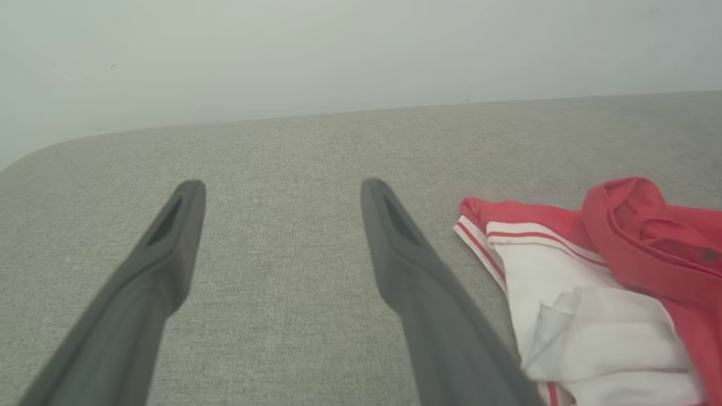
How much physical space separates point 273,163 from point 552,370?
0.273 meters

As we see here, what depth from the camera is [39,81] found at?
0.588 m

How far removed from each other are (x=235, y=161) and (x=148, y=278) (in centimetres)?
33.1

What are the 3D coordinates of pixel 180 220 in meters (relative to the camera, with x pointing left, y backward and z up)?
(0.040, -0.083, -0.004)

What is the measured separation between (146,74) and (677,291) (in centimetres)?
69.1

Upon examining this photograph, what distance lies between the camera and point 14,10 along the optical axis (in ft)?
1.699

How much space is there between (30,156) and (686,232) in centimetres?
64.2

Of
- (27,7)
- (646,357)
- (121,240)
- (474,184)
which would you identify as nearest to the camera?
(646,357)

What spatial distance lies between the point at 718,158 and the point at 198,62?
2.113 ft

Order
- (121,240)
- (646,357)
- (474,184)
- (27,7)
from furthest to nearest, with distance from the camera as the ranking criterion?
(27,7) > (474,184) > (121,240) > (646,357)

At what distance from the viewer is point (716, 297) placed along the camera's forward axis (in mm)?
196

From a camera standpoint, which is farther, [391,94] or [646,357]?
[391,94]

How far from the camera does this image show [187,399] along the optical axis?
20.0cm

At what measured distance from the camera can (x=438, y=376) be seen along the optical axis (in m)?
0.067

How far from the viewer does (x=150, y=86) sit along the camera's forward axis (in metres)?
0.616

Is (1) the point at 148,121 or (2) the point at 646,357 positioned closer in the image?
(2) the point at 646,357

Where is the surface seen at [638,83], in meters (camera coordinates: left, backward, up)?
(-0.469, -0.716, 0.204)

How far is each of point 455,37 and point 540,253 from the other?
0.481 m

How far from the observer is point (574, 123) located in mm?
439

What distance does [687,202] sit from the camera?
32.5cm

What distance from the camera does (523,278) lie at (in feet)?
0.786

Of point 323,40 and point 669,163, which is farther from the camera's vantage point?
point 323,40

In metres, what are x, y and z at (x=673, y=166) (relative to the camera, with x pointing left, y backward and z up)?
(-0.261, -0.364, 0.032)
